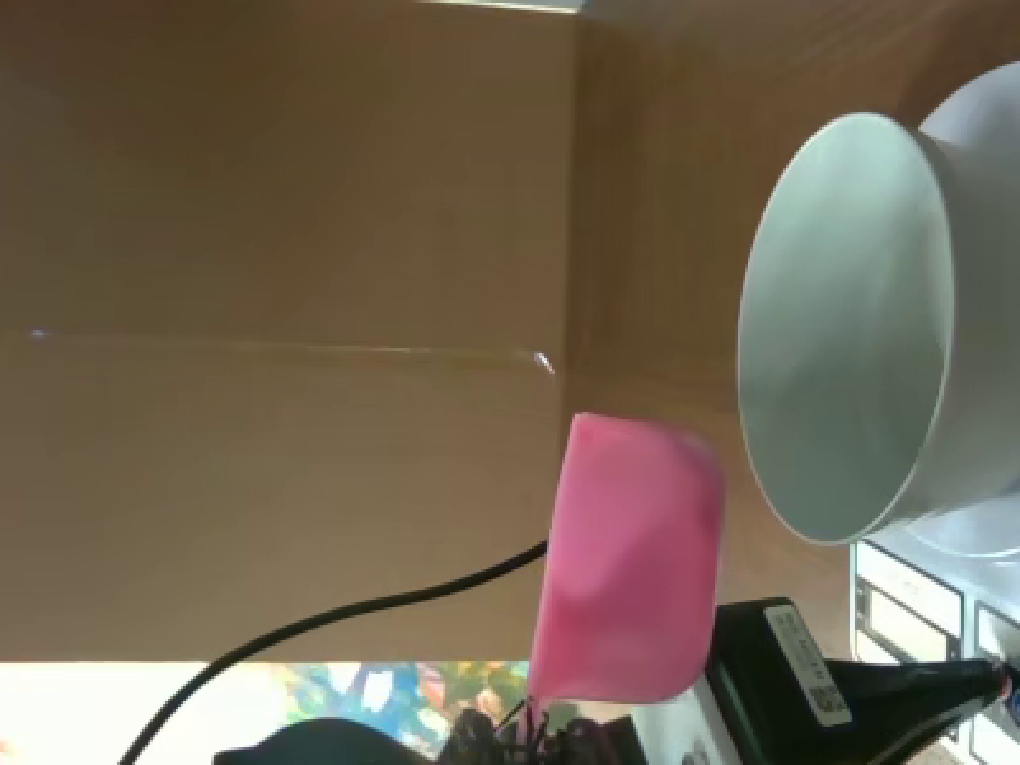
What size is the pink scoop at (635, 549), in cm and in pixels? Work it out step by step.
Real size ≈ 3.6 cm
Opposite edges: (612, 701), (654, 425)
Size in pixels = √((654 - 612)² + (701 - 425)²) = 279 px
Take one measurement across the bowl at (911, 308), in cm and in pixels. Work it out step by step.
Real size ≈ 9.4 cm
Opposite edges: (911, 130), (911, 519)
Size in pixels = 519 - 130 = 389 px
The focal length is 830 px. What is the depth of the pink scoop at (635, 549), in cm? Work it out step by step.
Depth = focal length · real size / size in pixels = 830 · 3.6 / 279 = 10.7 cm
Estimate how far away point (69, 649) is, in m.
1.016
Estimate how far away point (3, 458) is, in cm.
97.2
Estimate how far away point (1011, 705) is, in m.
0.254
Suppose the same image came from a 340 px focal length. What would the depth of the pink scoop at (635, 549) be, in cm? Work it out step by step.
Depth = focal length · real size / size in pixels = 340 · 3.6 / 279 = 4.4 cm
